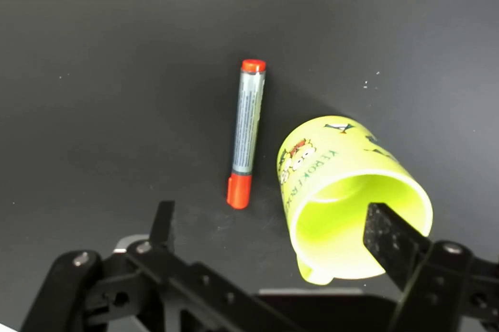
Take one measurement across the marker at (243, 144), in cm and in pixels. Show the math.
Real size ≈ 12.9 cm
Edges: (235, 208), (254, 59)
Size in the image = √((254 − 235)² + (208 − 59)²) = 150 px
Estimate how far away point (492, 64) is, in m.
0.26
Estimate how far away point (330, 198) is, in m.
0.31
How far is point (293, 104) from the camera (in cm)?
28.4
